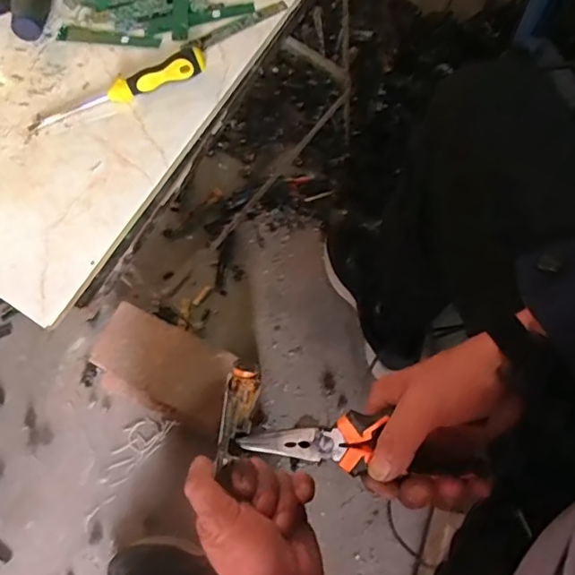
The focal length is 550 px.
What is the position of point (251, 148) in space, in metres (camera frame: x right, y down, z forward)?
(-0.061, -0.233, 0.925)

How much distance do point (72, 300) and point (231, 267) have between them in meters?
0.47

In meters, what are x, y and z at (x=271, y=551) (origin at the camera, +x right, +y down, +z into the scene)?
(-0.010, 0.163, 0.341)

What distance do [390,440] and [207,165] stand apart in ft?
2.25

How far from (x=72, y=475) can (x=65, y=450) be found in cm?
3.6

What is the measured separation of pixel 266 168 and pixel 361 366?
0.36 metres

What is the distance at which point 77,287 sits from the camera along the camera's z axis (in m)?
0.42

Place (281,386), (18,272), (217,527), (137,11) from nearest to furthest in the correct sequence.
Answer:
(217,527) < (18,272) < (137,11) < (281,386)

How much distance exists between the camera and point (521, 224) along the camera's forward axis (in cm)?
38.6

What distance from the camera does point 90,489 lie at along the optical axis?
0.80m

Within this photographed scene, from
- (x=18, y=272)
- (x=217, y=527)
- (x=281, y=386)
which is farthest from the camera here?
(x=281, y=386)

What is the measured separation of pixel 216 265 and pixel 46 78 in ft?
1.43

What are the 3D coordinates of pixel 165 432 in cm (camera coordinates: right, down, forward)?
(-17.8, 21.1, 80.7)

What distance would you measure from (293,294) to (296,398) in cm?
15.9

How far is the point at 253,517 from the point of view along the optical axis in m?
0.35

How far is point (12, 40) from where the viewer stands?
0.49 metres

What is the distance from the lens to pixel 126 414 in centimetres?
81.7

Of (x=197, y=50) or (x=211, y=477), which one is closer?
(x=211, y=477)

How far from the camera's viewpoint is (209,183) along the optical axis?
925 millimetres

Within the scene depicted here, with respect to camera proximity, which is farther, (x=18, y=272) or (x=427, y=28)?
(x=427, y=28)

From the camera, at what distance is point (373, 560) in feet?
2.38

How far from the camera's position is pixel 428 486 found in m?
0.34

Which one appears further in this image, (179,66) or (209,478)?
(179,66)
